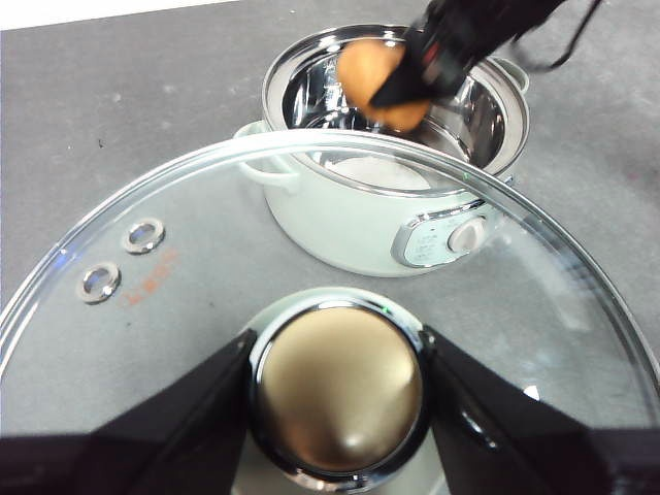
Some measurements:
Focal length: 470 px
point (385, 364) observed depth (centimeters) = 10.4
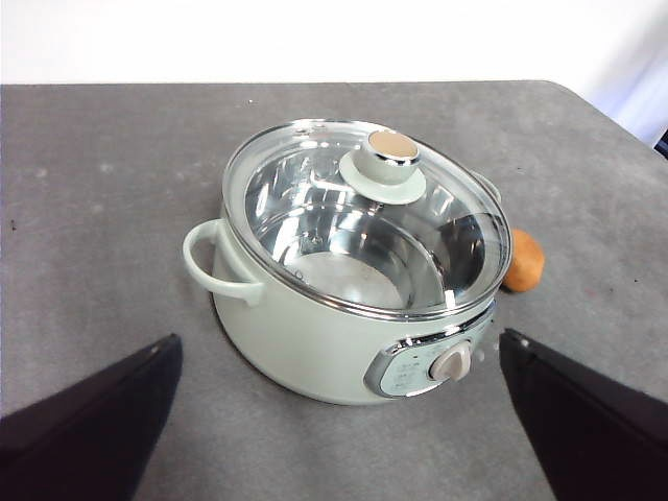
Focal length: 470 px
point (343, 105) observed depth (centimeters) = 79.2
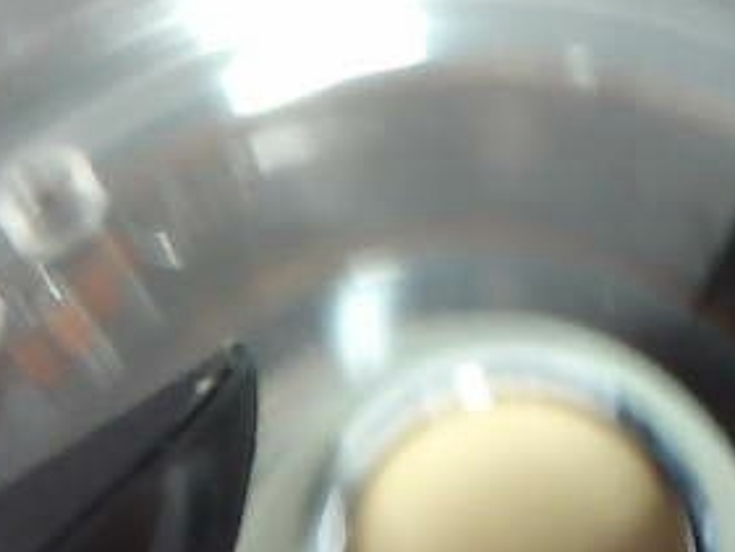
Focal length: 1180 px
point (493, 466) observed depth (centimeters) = 13.7
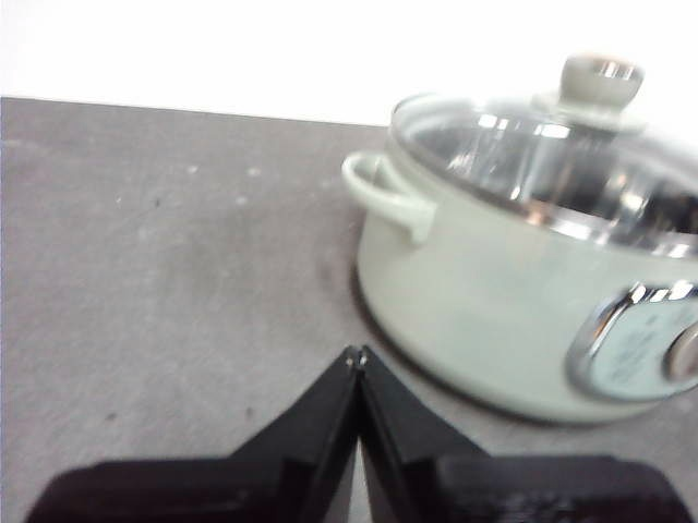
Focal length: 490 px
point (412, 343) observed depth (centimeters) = 30.8
